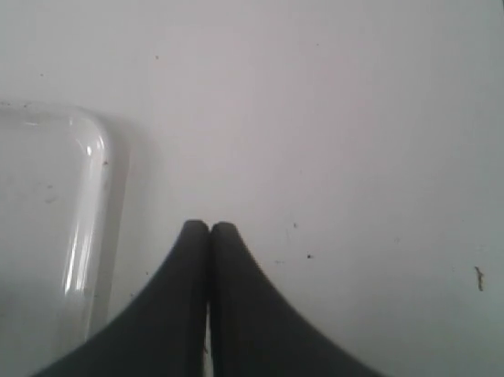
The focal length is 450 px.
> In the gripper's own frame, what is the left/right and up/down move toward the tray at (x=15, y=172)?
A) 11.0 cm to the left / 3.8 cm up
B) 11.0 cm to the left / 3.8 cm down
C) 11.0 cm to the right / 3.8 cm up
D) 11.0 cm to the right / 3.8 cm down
B
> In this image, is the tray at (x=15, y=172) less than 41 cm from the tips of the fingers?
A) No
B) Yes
B
